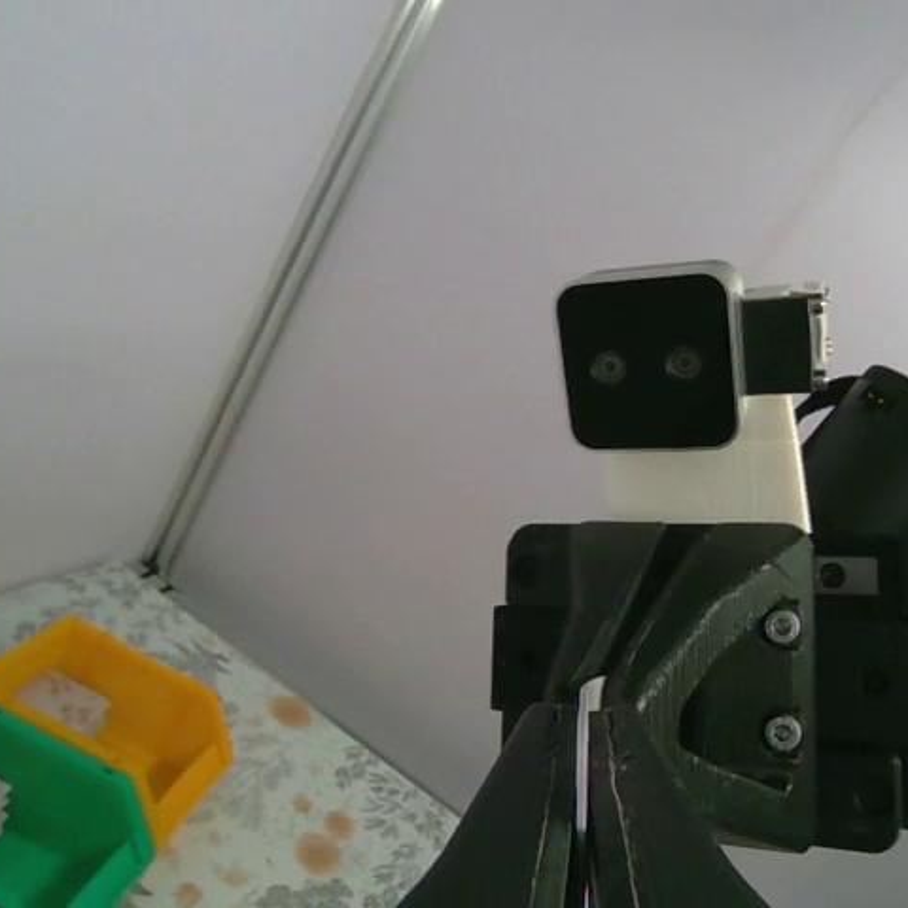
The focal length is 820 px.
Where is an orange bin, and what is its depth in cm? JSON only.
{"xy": [161, 742], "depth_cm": 69.1}
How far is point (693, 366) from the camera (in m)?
0.189
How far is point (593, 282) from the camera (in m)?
0.191
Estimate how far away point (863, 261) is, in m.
0.736
